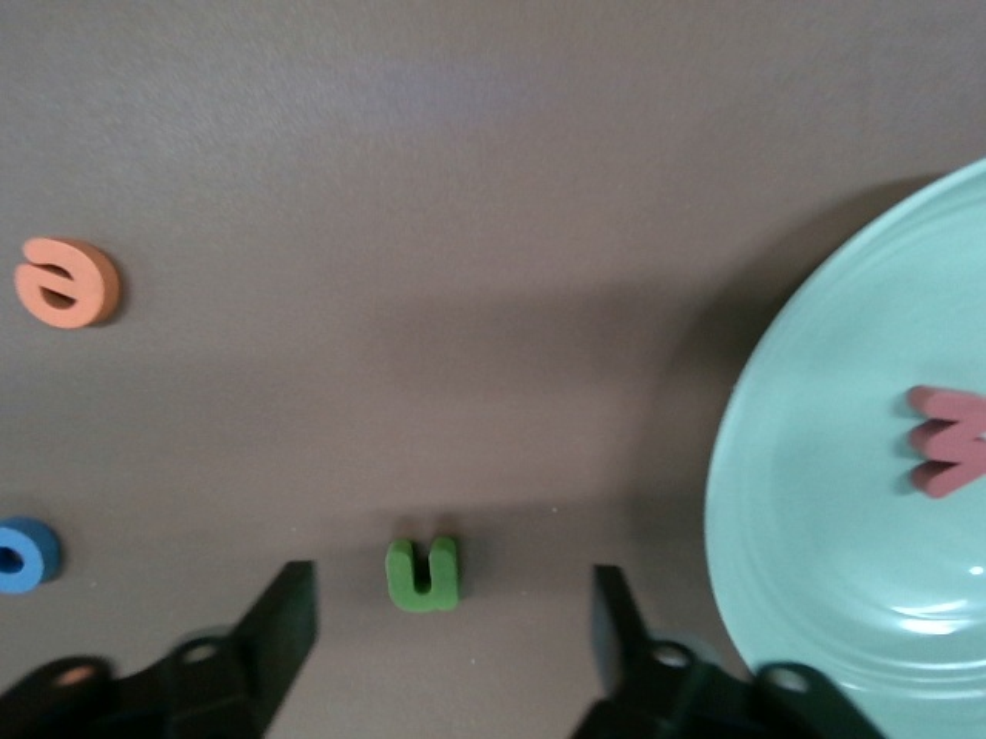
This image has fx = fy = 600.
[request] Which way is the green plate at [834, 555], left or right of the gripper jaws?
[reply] right
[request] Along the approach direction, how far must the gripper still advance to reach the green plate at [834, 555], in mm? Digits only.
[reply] 32
